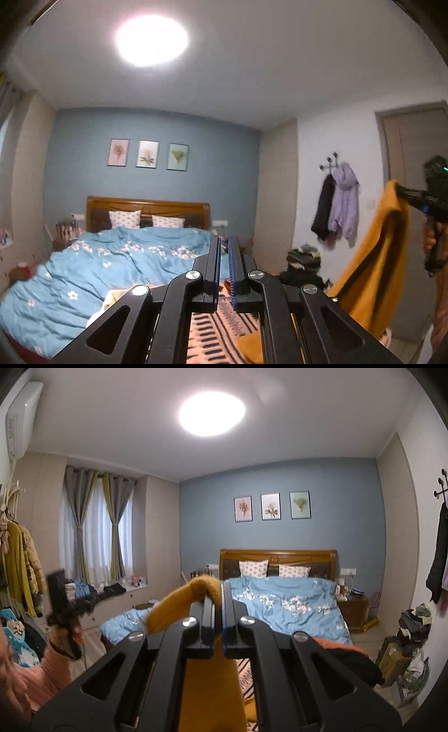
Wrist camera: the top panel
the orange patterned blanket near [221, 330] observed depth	0.43 m
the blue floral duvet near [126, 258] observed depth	1.05 m
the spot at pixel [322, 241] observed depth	1.67 m
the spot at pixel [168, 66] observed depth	1.35 m
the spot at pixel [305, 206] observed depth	1.96 m
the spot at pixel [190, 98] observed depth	2.02 m
